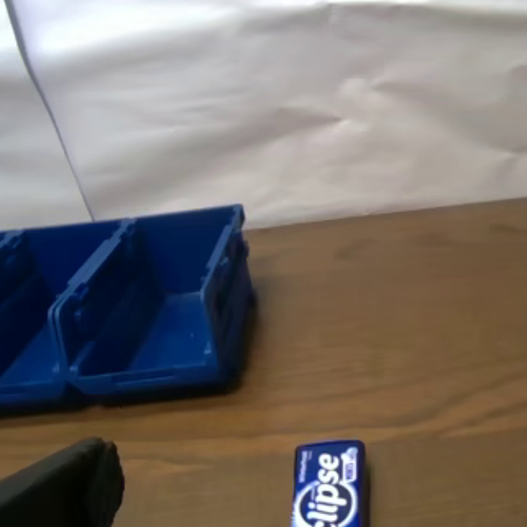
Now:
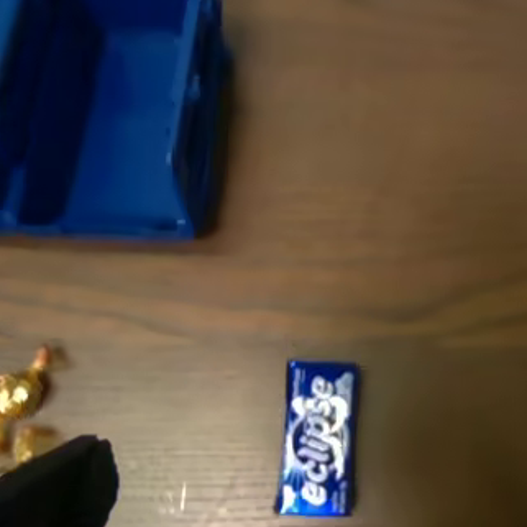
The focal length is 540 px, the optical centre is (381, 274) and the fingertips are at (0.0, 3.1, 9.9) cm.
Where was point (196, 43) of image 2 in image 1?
[228, 246]
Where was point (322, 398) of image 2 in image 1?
[329, 468]
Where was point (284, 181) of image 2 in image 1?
[298, 351]
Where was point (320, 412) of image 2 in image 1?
[328, 481]
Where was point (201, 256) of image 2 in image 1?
[224, 407]
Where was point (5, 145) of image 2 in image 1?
[85, 324]
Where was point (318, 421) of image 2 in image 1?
[326, 488]
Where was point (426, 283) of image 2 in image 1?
[425, 395]
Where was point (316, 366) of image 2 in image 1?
[322, 447]
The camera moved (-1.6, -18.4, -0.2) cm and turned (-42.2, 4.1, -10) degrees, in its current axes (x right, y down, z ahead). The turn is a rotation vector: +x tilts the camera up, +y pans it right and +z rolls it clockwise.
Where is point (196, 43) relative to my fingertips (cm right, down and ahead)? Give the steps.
Same point in image 1: (228, 246)
Lens distortion: small
With the camera's turn undone = (228, 246) rotated by (42.2, -4.1, 10) degrees = (161, -330)
Disparity in y = -330 - 43 = -373 px
Pixels from centre = -330 - 274 = -604 px
Depth = (focal length · move down - pixels from centre · move ahead) / disparity = (540 · (-18.4) - (-604) · (-0.2)) / (-373) = (-9936 - 120.8) / (-373) = -10056.8 / (-373) = 27.0 cm
Right of the camera ≈ -9.4 cm
Down from the camera ≈ -11.7 cm
From the fingertips = (right, down, depth) - fingertips = (-9.4, -11.7, 27.0) - (0.0, 3.1, 9.9) = (-9.4, -14.8, 17.1) cm
Between the fingers? no
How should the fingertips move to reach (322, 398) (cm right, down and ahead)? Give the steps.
Same point in image 1: (329, 468)
Lens distortion: small
With the camera's turn undone = (329, 468) rotated by (42.2, -4.1, 10) degrees = (289, 36)
Disparity in y = 36 - 398 = -362 px
Pixels from centre = 36 - 274 = -238 px
Depth = (focal length · move down - pixels from centre · move ahead) / disparity = (540 · (-18.4) - (-238) · (-0.2)) / (-362) = (-9936 - 47.6) / (-362) = -9983.6 / (-362) = 27.6 cm
Right of the camera = (x - centre x) · depth / focal length = (322 - 381) · 27.6 / 540 = -3.0 cm
Down from the camera = (y - centre y) · depth / focal length = (398 - 274) · 27.6 / 540 = 6.3 cm
From the fingertips = (right, down, depth) - fingertips = (-3.0, 6.3, 27.6) - (0.0, 3.1, 9.9) = (-3.0, 3.2, 17.7) cm
Between the fingers? no
